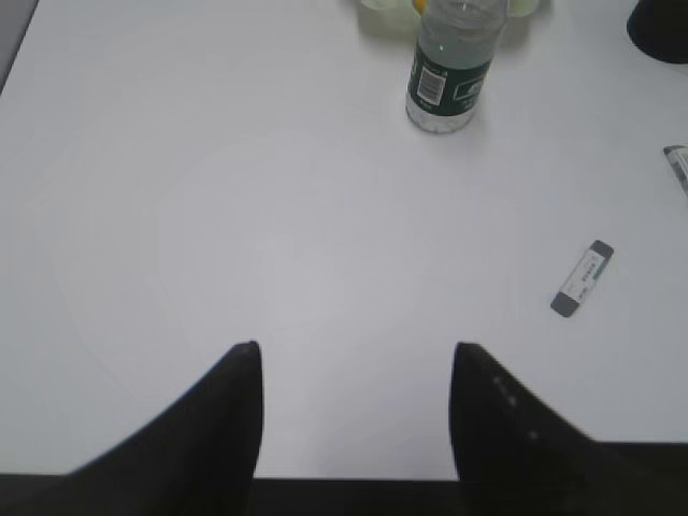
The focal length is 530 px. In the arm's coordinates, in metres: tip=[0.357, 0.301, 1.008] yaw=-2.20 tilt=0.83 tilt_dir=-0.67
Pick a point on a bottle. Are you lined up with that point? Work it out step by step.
Bottle: pixel (459, 29)
Where the gripper would land if lowered vertically: (333, 463)
Error right in the picture ≈ 0.078 m
Error up in the picture ≈ 0.263 m
Picture right, in the arm's axes = (cos(yaw), sin(yaw)) = (cos(-2.20), sin(-2.20)) = (-0.589, -0.808)
Picture up, in the arm's axes = (-sin(yaw), cos(yaw)) = (0.808, -0.589)
Move = error right × picture right + error up × picture up = 0.078 × (-0.589, -0.808) + 0.263 × (0.808, -0.589) = (0.167, -0.218) m
Target = tip + move = (0.357, 0.301) + (0.167, -0.218) = (0.524, 0.083) m
Length of the move = √(0.167² + (-0.218)²) = 0.275 m
Lined up (within 0.02 m)? 0.275 ≥ 0.02, so no
